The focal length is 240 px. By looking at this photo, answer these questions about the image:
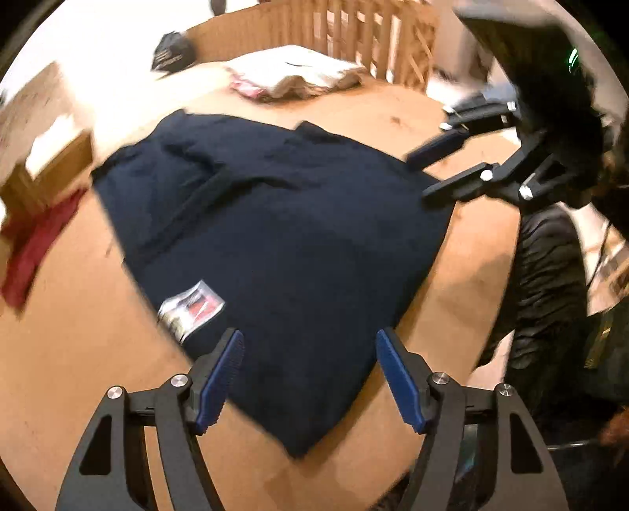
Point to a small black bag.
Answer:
(170, 53)

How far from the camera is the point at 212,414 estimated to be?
0.064 meters

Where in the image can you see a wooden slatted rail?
(354, 31)

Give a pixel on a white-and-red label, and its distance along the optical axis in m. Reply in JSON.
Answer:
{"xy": [190, 310], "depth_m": 0.137}

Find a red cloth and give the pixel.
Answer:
[35, 244]

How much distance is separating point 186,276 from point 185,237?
1.48 inches

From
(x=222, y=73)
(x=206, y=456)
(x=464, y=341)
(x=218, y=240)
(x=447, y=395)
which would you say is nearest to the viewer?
(x=447, y=395)

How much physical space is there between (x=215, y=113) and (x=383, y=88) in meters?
0.315

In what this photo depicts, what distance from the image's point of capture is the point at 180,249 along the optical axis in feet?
0.536

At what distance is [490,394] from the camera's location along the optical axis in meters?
0.060

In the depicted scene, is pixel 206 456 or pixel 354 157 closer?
pixel 206 456

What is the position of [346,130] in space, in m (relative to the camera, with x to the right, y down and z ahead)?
(0.043, -0.157, 0.250)

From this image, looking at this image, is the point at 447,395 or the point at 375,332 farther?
the point at 375,332

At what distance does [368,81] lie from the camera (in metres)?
0.379

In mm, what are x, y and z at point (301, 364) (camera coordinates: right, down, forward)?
(-5, 53, 121)

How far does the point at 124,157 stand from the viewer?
0.819ft

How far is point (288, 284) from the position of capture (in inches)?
5.79

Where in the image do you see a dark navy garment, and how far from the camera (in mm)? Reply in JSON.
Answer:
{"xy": [283, 235], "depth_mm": 166}

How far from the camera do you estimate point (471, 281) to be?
14.7cm

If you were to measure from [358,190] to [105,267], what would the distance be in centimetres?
23.4

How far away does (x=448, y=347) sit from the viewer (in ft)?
0.408

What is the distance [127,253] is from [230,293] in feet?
0.362

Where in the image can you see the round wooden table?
[70,353]
